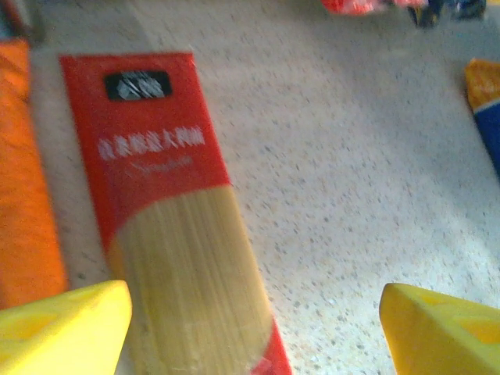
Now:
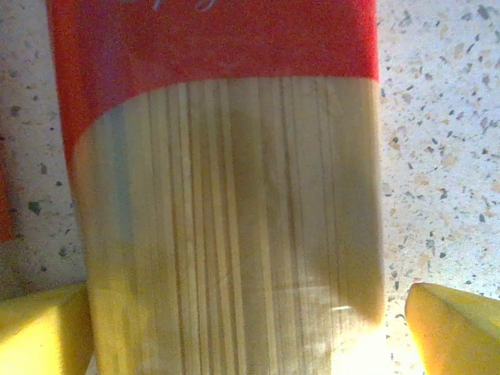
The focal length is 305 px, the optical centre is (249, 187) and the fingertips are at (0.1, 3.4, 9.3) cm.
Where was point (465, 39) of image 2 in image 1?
[264, 160]
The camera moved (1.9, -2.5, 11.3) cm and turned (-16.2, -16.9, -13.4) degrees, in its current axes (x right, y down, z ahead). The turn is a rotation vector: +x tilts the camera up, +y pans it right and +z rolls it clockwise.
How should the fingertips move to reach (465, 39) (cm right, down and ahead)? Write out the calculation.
In image 1: (264, 160)
Lens distortion: small
With the camera's turn undone = (264, 160) rotated by (16.2, 16.9, 13.4) degrees = (380, 80)
Parallax in x = 380 − 465 = -85 px
Pixels from centre = 380 − 249 = 131 px
Depth = (focal length × move right − pixels from centre × move ahead) / parallax = (305 × 1.9 − 131 × 11.3) / (-85) = (579.5 − 1480.3) / (-85) = -900.8 / (-85) = 10.6 cm
Right of the camera = (x − centre x) × depth / focal length = (465 − 249) × 10.6 / 305 = 7.5 cm
Down from the camera = (y − centre y) × depth / focal length = (39 − 187) × 10.6 / 305 = -5.1 cm
From the fingertips = (right, down, depth) − fingertips = (7.5, -5.1, 10.6) − (0.1, 3.4, 9.3) = (7.4, -8.5, 1.3) cm
Between the fingers? no
